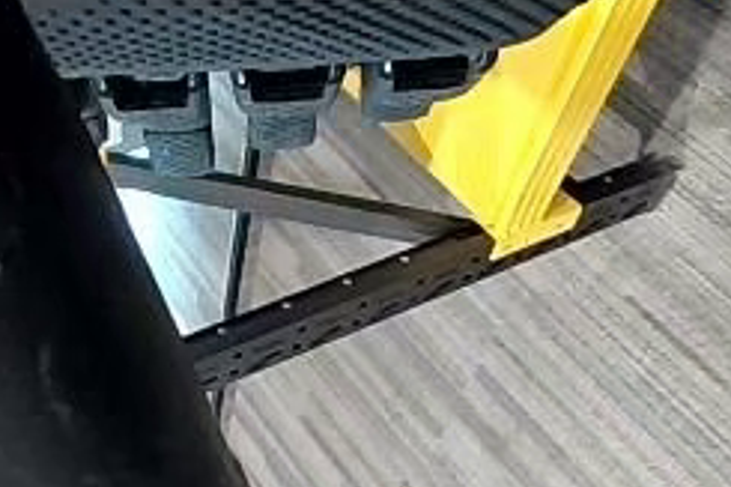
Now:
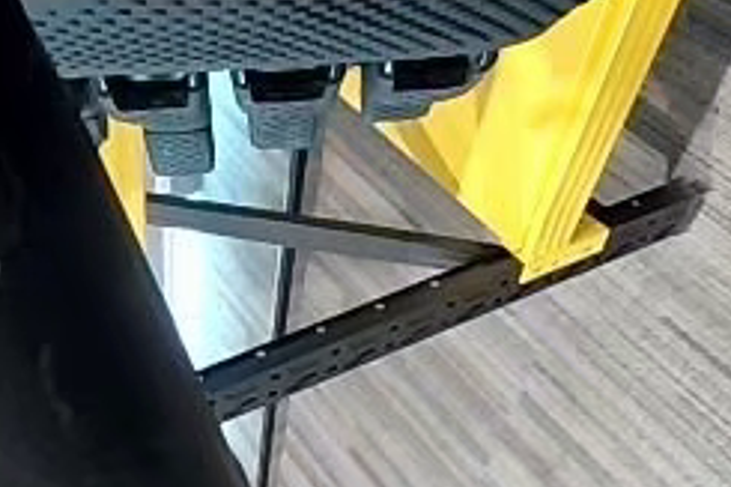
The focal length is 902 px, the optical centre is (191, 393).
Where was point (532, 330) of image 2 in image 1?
[493, 304]
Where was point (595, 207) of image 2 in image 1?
[569, 184]
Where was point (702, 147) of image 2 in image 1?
[677, 123]
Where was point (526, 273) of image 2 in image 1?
[497, 250]
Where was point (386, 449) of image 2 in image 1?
[339, 418]
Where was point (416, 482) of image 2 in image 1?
[368, 452]
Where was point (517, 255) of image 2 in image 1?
[489, 231]
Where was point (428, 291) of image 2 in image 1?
[397, 267]
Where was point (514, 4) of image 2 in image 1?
on the gripper
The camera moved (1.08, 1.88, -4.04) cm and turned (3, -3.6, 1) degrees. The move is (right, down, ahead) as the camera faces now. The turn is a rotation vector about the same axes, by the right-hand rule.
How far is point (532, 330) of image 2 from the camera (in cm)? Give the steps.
In image 1: (493, 304)
Lens distortion: small
With the camera's turn undone = (493, 304) rotated by (-3, 3.6, -1) degrees = (555, 344)
Shift in x = 555 - 532 = 23 px
Pixels from centre = 555 - 191 = 364 px
Depth = (focal length · move right - pixels from centre · move ahead) / shift = (902 · 1.08 - 364 · (-4.04)) / 23 = (974.16 - (-1470.56)) / 23 = 2444.72 / 23 = 106.3 cm
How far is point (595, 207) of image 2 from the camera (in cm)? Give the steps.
In image 1: (569, 184)
Lens distortion: small
With the camera's turn undone = (569, 184) rotated by (-3, 3.6, -1) degrees = (629, 221)
Shift in x = 629 - 595 = 34 px
Pixels from centre = 629 - 191 = 438 px
Depth = (focal length · move right - pixels from centre · move ahead) / shift = (902 · 1.08 - 438 · (-4.04)) / 34 = (974.16 - (-1769.52)) / 34 = 2743.68 / 34 = 80.7 cm
